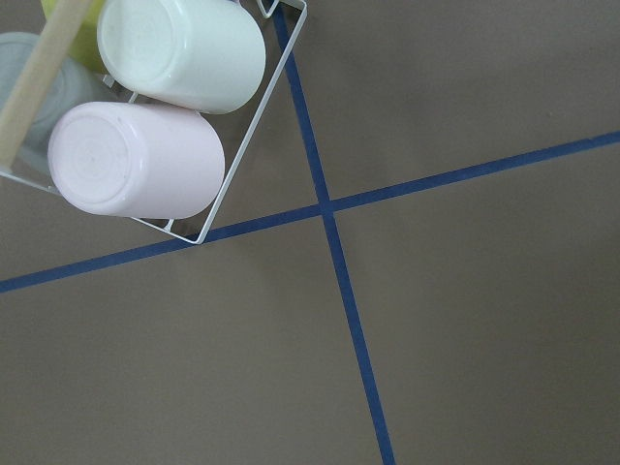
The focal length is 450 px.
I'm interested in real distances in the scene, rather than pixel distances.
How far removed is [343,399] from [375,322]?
0.069 metres

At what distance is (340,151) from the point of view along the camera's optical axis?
38.9 centimetres

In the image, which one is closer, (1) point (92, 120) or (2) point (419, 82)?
(1) point (92, 120)

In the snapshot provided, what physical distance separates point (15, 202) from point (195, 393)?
0.744 feet

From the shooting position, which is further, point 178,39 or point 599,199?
point 599,199

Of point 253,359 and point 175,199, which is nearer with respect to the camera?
point 175,199

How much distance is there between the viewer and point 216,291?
1.256 feet

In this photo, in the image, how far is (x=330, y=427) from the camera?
374 mm

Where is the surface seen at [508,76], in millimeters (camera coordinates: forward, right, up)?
(390, 171, 138)

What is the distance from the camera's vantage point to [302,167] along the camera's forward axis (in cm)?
38.9

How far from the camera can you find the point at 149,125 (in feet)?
0.774

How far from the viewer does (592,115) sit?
0.387 meters

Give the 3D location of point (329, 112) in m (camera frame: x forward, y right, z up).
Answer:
(0.391, 0.017, 0.106)

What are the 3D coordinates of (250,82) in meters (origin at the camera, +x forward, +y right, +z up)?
(0.294, -0.039, 0.099)

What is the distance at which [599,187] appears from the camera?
0.383 m

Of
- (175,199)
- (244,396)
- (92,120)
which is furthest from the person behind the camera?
(244,396)

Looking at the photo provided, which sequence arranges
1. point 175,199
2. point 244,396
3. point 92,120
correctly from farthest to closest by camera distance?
1. point 244,396
2. point 175,199
3. point 92,120

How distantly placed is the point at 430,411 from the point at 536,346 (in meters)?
0.104

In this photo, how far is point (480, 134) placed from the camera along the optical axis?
0.388m

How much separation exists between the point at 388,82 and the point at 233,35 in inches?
6.71

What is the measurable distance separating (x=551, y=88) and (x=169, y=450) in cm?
44.8

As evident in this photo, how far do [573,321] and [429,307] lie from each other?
12.1 cm

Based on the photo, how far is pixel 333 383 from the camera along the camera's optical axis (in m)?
0.376
